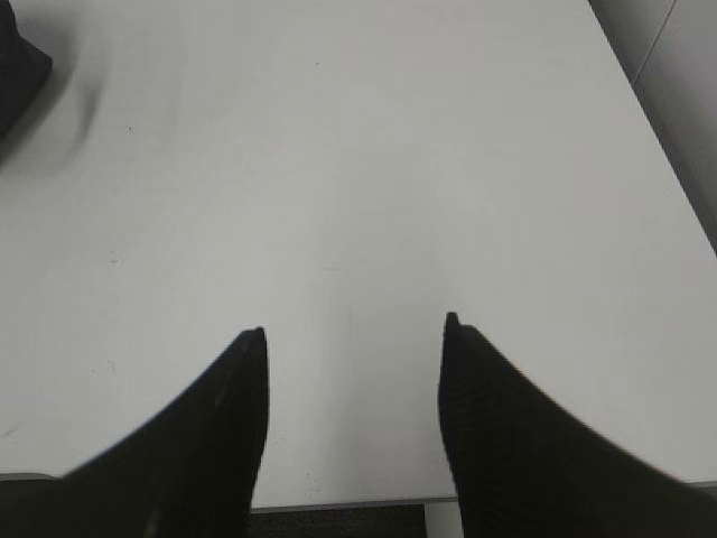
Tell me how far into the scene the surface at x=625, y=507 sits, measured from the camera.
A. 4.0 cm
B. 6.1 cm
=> B
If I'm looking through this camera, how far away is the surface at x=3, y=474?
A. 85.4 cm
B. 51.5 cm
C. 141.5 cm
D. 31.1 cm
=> D
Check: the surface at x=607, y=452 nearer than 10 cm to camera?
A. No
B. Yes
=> B
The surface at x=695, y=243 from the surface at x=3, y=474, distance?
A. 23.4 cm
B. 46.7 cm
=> B
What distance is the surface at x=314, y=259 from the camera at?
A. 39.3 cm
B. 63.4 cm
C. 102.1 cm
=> A
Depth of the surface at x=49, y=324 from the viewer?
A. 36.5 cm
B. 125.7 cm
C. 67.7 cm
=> A
